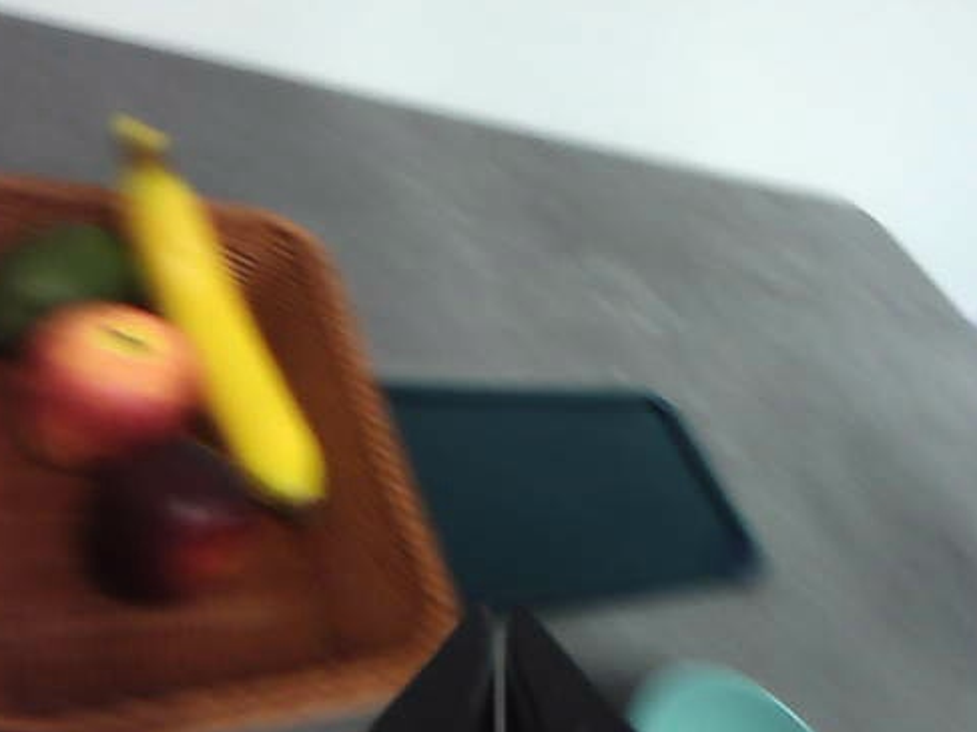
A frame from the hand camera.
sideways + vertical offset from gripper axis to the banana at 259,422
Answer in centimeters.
left by 11.2 centimeters, down by 7.9 centimeters
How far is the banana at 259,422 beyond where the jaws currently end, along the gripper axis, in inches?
11.3 inches
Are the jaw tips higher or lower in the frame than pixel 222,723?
higher
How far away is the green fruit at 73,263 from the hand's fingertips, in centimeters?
36.5 centimeters
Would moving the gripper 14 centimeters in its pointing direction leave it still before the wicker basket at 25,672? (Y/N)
Y
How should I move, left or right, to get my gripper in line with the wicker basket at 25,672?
left
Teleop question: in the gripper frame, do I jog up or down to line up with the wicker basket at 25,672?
down
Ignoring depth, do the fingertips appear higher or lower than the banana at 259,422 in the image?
lower
